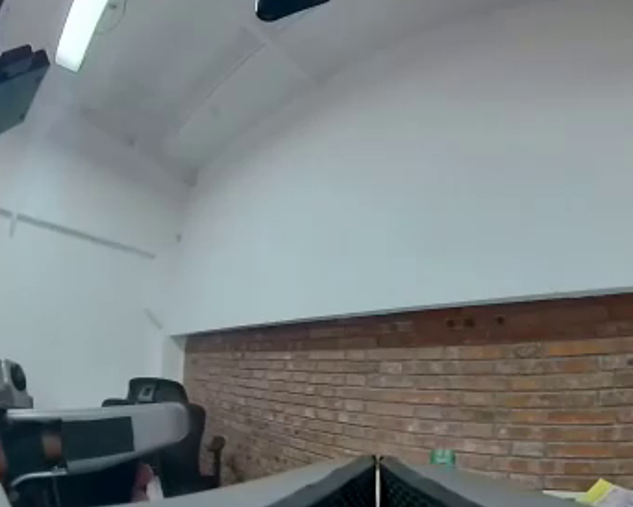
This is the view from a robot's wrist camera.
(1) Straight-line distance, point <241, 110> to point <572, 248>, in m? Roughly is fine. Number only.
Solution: 2.5
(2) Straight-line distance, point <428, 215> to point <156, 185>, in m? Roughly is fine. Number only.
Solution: 2.7
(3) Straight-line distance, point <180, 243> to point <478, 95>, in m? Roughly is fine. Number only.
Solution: 2.7
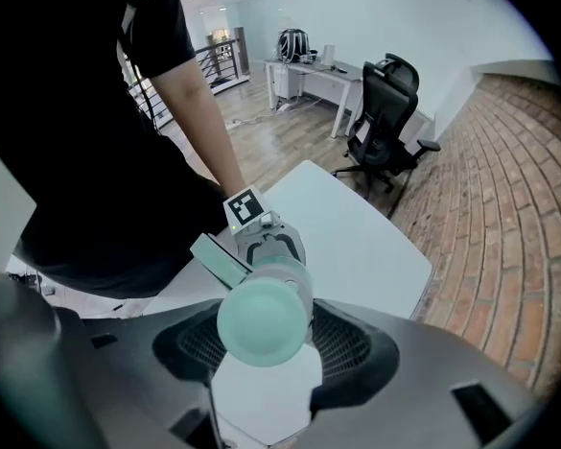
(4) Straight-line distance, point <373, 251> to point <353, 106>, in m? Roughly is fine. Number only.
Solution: 2.4
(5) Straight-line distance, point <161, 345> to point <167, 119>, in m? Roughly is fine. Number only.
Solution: 3.6
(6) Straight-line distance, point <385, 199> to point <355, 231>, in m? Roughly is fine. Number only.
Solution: 1.3
